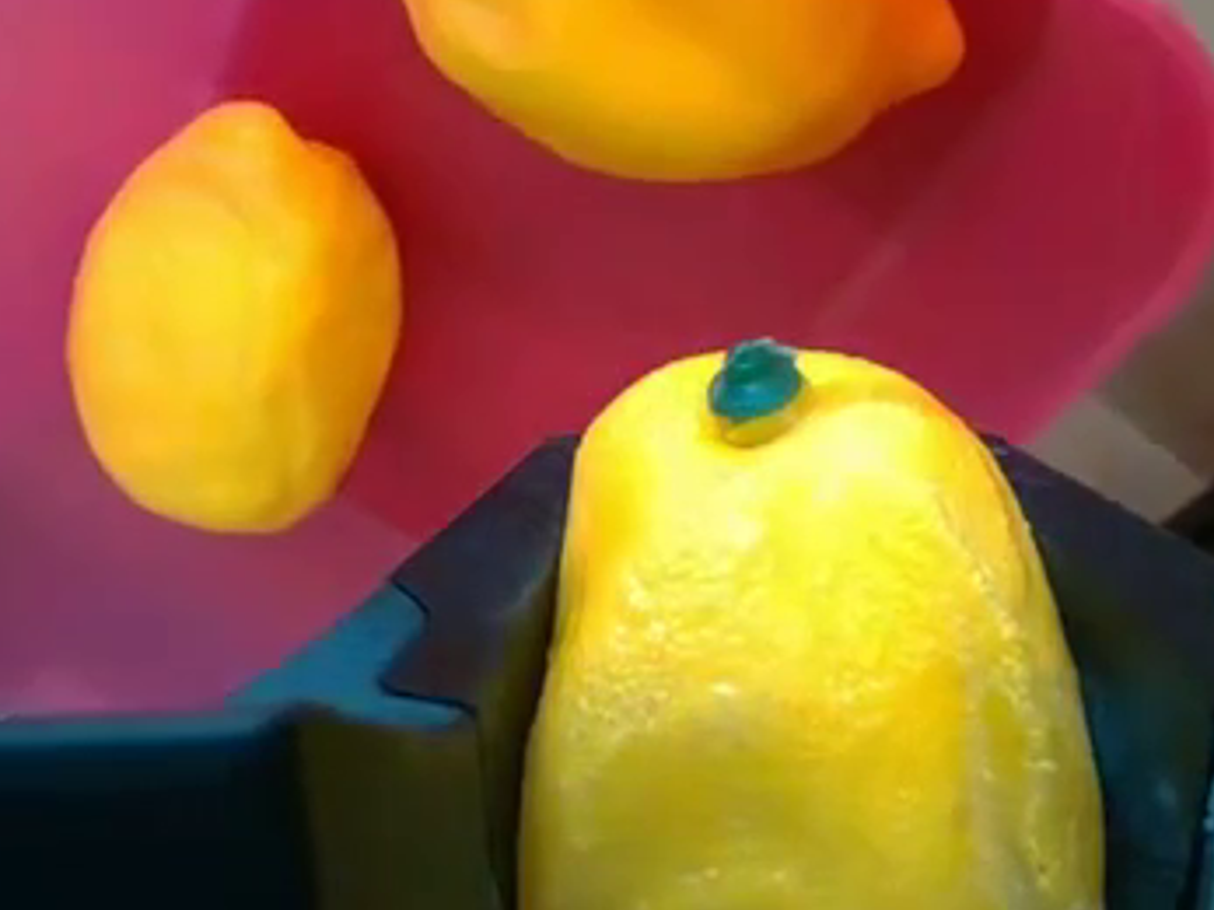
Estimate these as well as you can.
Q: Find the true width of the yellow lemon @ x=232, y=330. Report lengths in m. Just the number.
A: 0.047
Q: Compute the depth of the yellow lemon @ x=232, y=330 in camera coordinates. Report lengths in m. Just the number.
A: 0.163
